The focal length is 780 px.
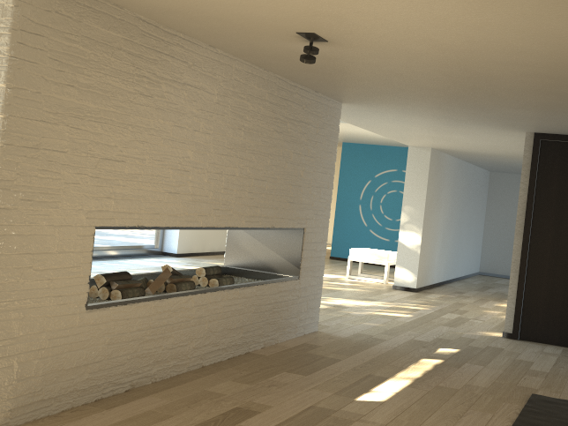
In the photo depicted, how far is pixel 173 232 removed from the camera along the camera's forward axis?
39.3 feet

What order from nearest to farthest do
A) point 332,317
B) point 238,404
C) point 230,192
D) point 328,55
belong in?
1. point 238,404
2. point 328,55
3. point 230,192
4. point 332,317

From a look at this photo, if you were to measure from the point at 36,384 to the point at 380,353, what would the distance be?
2995 mm

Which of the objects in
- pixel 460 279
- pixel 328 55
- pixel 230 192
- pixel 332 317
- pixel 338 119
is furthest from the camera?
pixel 460 279

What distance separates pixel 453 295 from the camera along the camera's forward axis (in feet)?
34.6

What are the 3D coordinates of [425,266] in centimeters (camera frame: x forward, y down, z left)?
(1073, 75, -196)

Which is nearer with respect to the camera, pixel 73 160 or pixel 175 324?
pixel 73 160

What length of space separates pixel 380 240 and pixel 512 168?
108 inches

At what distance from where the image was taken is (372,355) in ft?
19.2

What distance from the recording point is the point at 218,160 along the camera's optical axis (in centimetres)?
486

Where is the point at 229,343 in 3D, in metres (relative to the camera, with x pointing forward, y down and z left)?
(5.25, 0.87, 0.36)

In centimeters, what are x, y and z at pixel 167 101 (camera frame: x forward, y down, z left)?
(431, -60, 63)

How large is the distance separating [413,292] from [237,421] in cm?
679

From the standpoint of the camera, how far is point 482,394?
4.90 m

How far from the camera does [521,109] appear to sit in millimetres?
5758

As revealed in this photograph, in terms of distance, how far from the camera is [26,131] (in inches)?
133

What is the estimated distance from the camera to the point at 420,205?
10.4 m

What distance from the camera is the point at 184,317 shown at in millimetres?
4704

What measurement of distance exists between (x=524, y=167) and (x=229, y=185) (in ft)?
11.2

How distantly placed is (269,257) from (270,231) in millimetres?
213

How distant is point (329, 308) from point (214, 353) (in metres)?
3.17

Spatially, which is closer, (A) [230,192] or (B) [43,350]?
(B) [43,350]

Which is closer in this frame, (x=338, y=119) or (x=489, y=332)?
(x=338, y=119)
